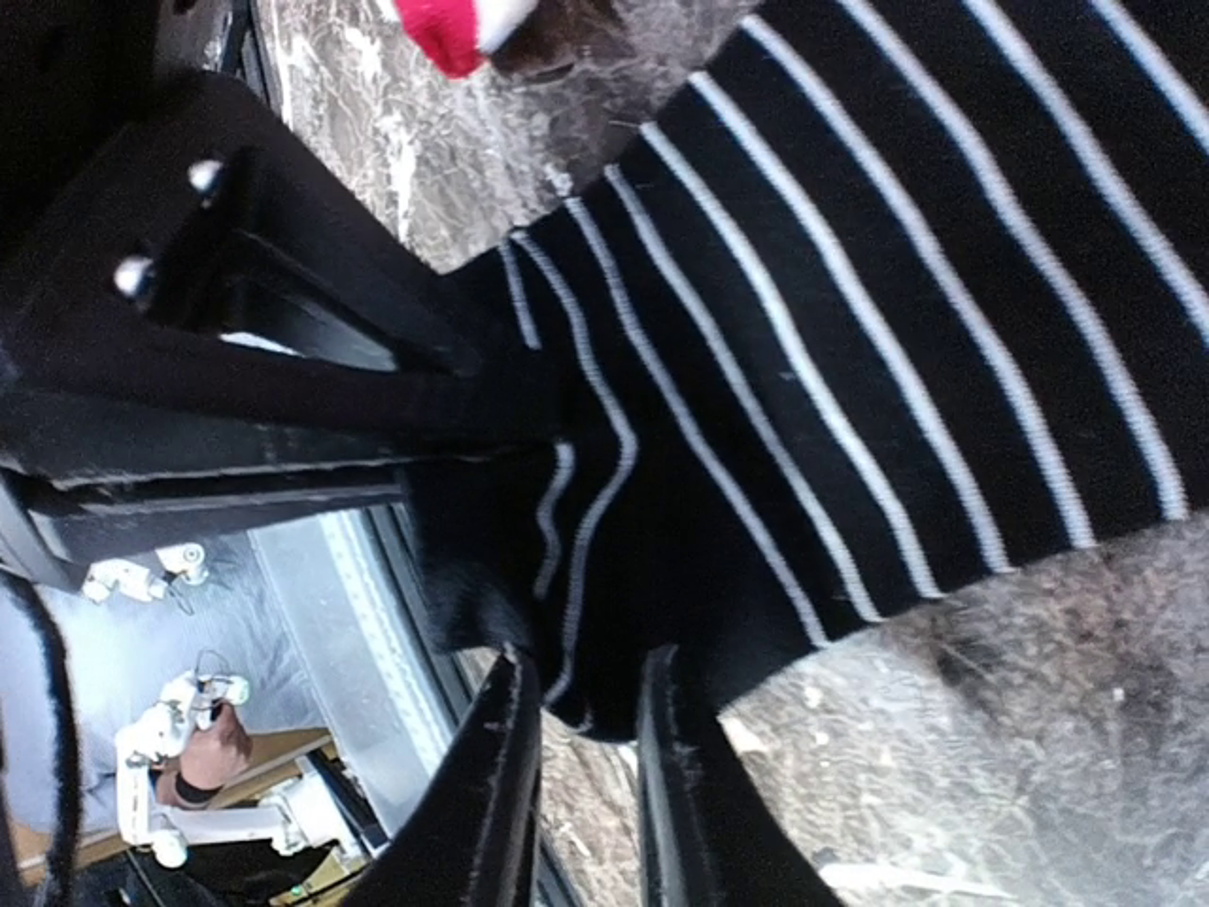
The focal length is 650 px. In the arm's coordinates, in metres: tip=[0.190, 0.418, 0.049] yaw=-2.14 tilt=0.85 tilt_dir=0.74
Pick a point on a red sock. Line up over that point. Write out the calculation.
Red sock: pixel (456, 29)
Spot straight below the gripper: (698, 619)
Offset right in the picture ≈ -0.060 m
Offset up in the picture ≈ 0.091 m
Picture right, in the arm's axes = (cos(yaw), sin(yaw)) = (cos(-2.14), sin(-2.14)) = (-0.539, -0.842)
Picture up, in the arm's axes = (-sin(yaw), cos(yaw)) = (0.842, -0.539)
Move = offset right × picture right + offset up × picture up = -0.060 × (-0.539, -0.842) + 0.091 × (0.842, -0.539) = (0.109, 0.001) m
Goal = tip + move = (0.190, 0.418) + (0.109, 0.001) = (0.299, 0.419) m
Distance to move = √(0.109² + 0.001²) = 0.109 m
Lined up before moving (within 0.02 m)? 0.109 ≥ 0.02, so no
